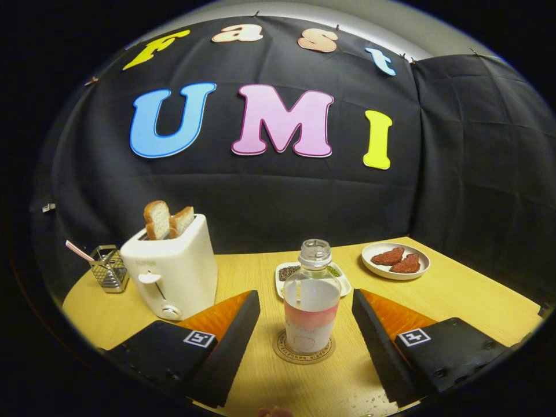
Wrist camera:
Query: Okay, how far behind the bottle @ column 311, row 298 does the plate @ column 395, row 269 sit in cm? Round it.
Result: 23 cm
Query: What depth does the camera see the toaster @ column 172, row 269 at in cm? Round it.
Result: 21 cm
Query: is the round coaster @ column 284, row 353 further away than 10 cm from cam
(yes/no)
Result: yes
Query: Where along the depth axis is the point at column 189, row 135, counting from the camera in cm? Round it.
Result: 50 cm
Query: What's the depth of the point at column 306, row 195 in this frame in cm? Round it.
Result: 64 cm
Query: Which of the two, the point at column 450, row 168 or the point at column 166, row 190, is further from the camera?
Result: the point at column 450, row 168
